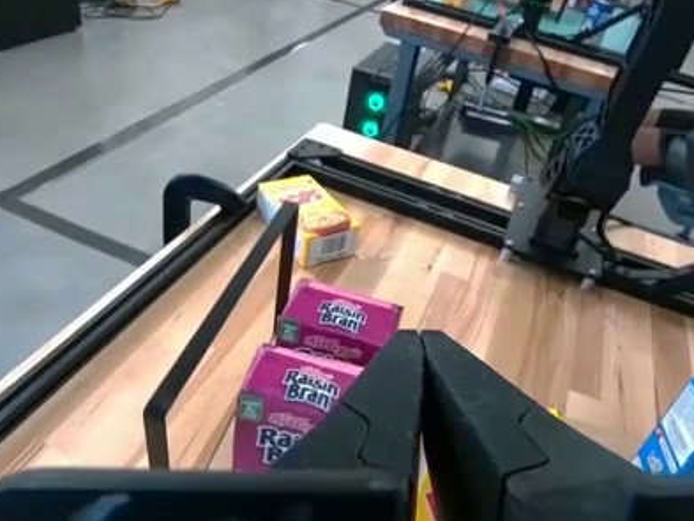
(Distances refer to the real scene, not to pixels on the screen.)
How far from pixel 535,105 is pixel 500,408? 3.08 m
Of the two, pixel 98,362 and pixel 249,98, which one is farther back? pixel 249,98
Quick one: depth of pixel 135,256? 2.02 m
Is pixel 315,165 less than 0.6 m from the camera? no
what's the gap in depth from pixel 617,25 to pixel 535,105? 1.07 m
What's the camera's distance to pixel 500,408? 0.07 m
